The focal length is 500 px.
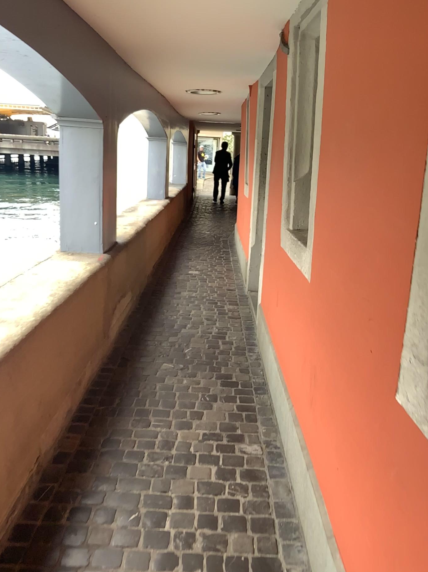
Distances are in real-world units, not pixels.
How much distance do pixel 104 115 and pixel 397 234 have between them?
2.73 meters

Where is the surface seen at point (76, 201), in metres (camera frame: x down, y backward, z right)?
(-0.56, -3.31, -0.92)

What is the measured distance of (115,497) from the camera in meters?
2.01

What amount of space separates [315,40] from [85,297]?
1.75m

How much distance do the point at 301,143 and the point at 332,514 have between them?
168 cm

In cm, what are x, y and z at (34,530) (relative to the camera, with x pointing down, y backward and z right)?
(89, -182, -66)

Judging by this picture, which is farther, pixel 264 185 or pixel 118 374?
pixel 264 185

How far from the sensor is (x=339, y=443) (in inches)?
57.8

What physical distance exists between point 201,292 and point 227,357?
157 cm

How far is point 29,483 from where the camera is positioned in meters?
2.04

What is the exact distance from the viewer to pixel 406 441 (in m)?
0.99

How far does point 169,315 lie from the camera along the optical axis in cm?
418

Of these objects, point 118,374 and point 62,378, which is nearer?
point 62,378

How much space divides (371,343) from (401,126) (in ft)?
1.67

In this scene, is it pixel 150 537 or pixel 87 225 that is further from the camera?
pixel 87 225

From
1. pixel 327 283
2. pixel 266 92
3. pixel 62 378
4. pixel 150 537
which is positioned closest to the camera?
pixel 327 283

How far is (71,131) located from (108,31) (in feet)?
2.27

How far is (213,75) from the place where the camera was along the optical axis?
4303mm

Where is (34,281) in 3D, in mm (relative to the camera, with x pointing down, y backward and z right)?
(-27, -2606, -942)

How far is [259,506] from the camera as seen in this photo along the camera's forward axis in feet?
6.53

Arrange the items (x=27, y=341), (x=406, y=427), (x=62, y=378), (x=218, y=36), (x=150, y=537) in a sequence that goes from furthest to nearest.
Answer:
(x=218, y=36)
(x=62, y=378)
(x=27, y=341)
(x=150, y=537)
(x=406, y=427)

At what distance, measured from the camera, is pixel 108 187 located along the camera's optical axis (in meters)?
3.56

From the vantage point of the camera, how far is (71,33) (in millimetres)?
2383
